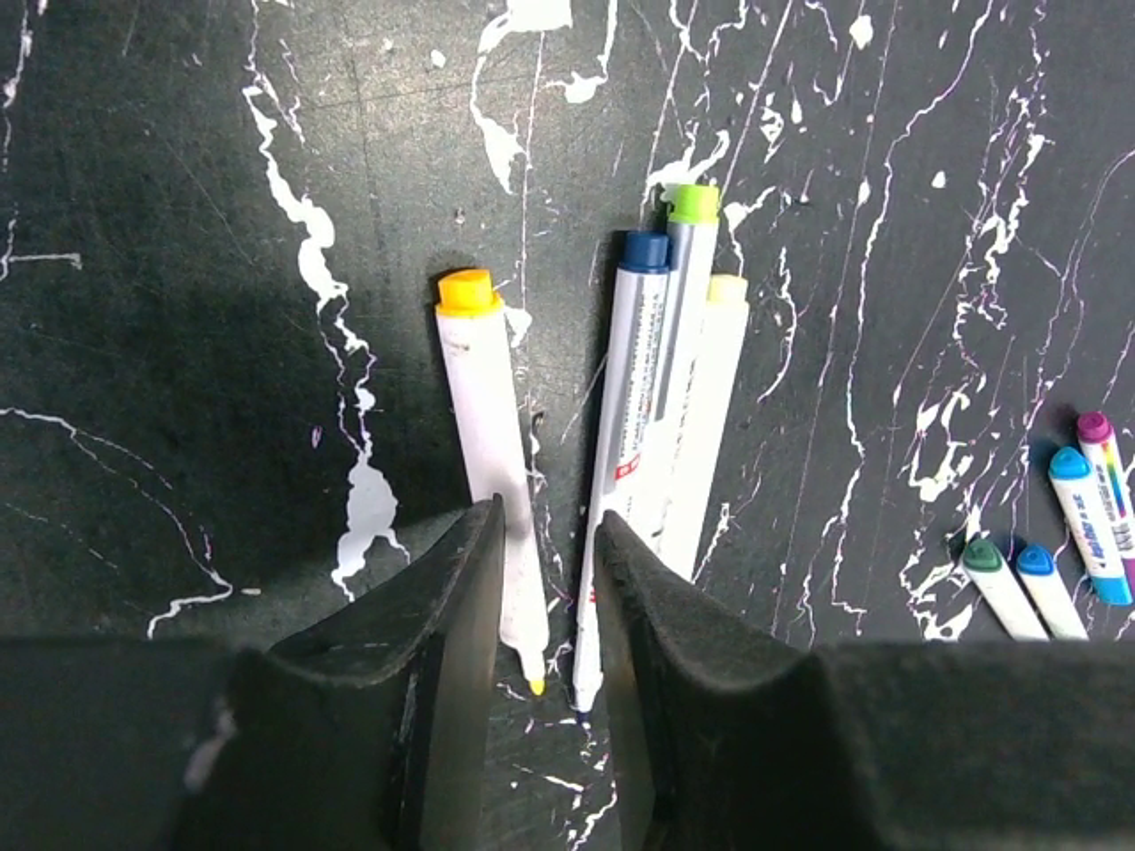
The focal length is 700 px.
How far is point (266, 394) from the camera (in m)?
0.131
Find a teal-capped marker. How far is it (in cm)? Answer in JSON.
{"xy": [983, 562], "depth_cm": 25.1}
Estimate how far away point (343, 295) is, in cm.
13.0
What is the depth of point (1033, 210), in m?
0.202
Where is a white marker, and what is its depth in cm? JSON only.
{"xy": [470, 311], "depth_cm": 13.1}
